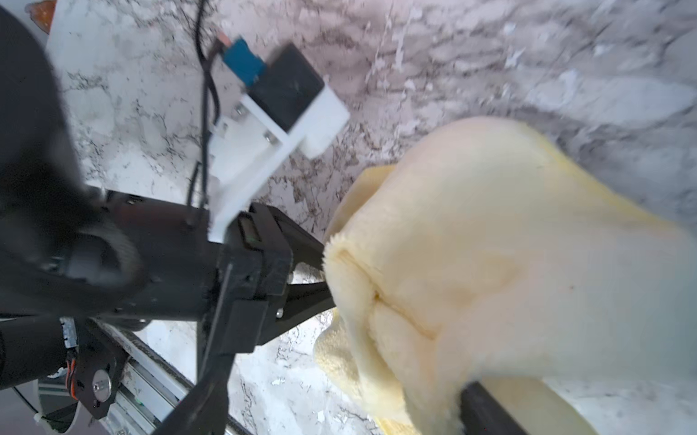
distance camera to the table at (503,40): 20 centimeters
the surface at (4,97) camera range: 6 centimeters
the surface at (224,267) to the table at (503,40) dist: 21 centimeters
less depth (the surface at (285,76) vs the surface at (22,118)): the surface at (22,118)
